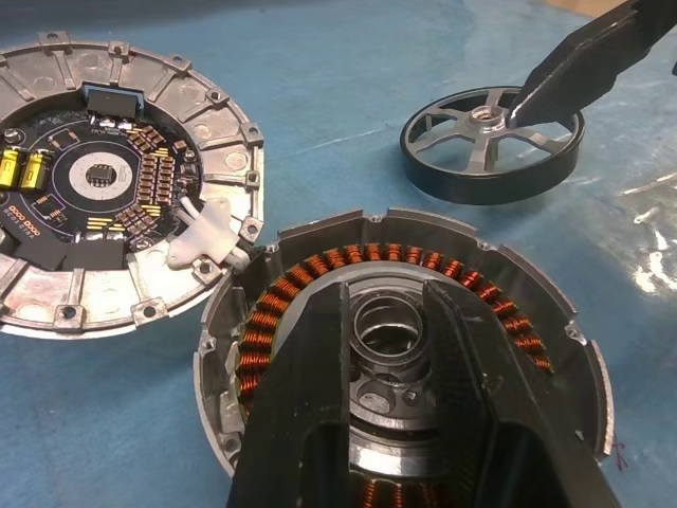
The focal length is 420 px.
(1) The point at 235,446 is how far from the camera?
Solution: 88 millimetres.
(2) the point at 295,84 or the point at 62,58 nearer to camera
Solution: The point at 62,58.
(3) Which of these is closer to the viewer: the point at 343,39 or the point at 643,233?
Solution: The point at 643,233.
